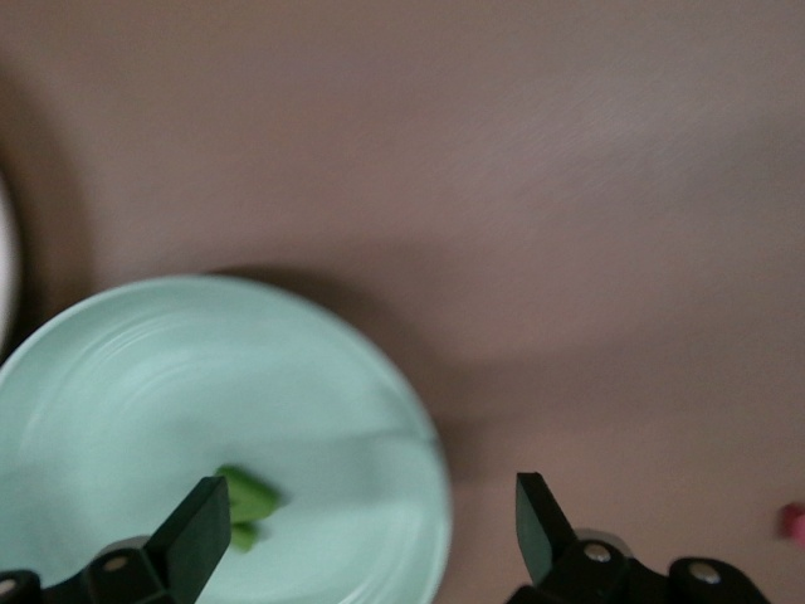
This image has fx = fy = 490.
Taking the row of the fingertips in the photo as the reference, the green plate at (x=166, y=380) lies above it.
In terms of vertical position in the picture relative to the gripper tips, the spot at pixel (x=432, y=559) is further down.
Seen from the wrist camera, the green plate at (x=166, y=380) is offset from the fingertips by 94 mm left.
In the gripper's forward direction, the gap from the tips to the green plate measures 54 mm.
